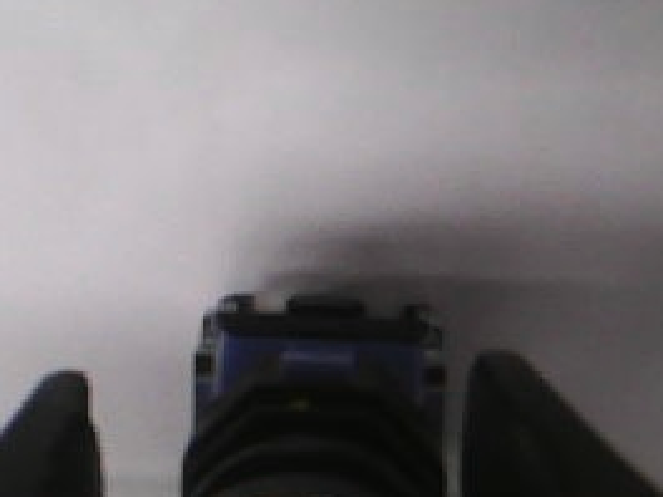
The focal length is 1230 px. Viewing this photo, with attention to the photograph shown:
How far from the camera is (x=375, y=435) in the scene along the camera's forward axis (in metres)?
0.122

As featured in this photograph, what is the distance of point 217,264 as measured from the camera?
0.171 meters

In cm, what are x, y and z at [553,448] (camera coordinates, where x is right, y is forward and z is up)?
(1.7, 9.7, -1.5)

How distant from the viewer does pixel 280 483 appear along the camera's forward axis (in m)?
0.109

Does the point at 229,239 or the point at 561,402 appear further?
the point at 229,239

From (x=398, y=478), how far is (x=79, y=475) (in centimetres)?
3.2

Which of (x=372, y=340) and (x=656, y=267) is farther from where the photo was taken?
(x=656, y=267)

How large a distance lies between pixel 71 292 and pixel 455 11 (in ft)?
0.216

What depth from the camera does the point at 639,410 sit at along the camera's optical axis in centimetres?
17.3

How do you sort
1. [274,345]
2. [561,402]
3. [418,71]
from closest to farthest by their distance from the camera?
[561,402]
[274,345]
[418,71]

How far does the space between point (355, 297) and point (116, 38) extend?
4.8 centimetres

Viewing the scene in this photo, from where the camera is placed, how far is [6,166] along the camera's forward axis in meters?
0.170

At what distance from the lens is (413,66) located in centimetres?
16.4

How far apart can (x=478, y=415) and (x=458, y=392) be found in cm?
6.6

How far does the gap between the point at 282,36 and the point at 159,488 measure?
0.217 feet

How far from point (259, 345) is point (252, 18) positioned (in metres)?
0.046

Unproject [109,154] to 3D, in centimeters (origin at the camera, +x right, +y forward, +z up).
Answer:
(-3.1, 16.9, 1.3)

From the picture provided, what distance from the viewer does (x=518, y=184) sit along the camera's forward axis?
167 millimetres

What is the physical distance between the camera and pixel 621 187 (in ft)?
0.547

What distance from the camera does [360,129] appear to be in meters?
0.166

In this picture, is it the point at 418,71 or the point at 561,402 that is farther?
the point at 418,71

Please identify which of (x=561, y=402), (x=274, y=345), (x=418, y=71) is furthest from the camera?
(x=418, y=71)

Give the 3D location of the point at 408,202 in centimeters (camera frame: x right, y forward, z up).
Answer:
(1.0, 16.8, 0.6)
